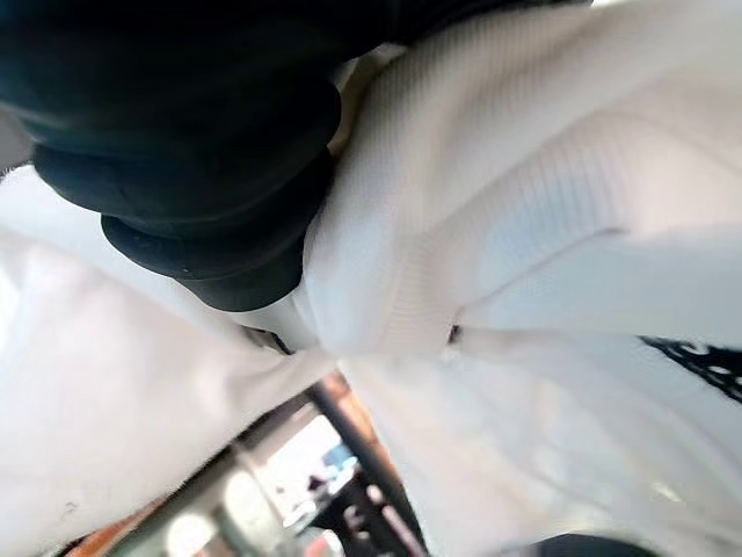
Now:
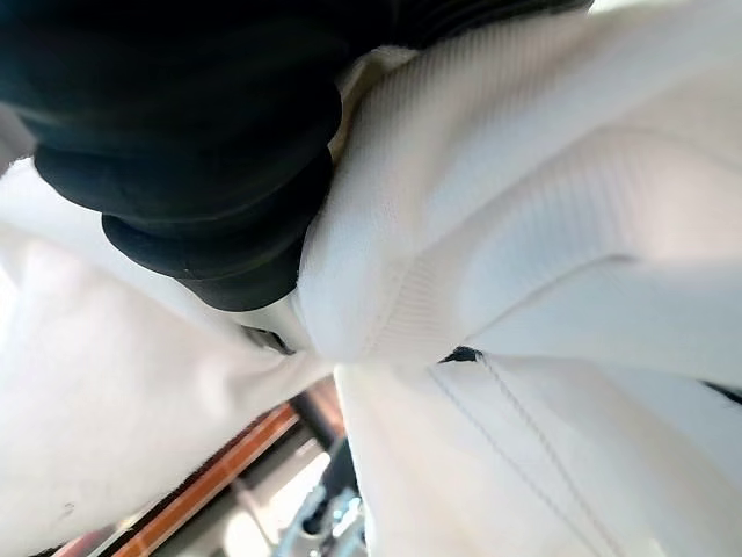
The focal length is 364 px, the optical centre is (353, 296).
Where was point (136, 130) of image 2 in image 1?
on the gripper
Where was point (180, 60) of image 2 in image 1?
on the gripper
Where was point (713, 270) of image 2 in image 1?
out of view
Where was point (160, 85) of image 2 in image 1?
on the gripper
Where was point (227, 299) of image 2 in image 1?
on the gripper
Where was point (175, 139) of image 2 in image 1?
on the gripper
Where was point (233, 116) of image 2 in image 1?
on the gripper
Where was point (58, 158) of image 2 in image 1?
on the gripper
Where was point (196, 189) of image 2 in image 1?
on the gripper
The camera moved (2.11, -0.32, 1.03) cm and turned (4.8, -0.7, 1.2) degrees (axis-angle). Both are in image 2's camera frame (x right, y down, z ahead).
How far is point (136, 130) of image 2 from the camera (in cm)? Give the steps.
Same point in image 1: it moves with the camera, so can't triangulate
Estimated depth ≈ 4.8 cm
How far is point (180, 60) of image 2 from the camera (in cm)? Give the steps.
Same point in image 1: it moves with the camera, so can't triangulate
Estimated depth ≈ 4.4 cm
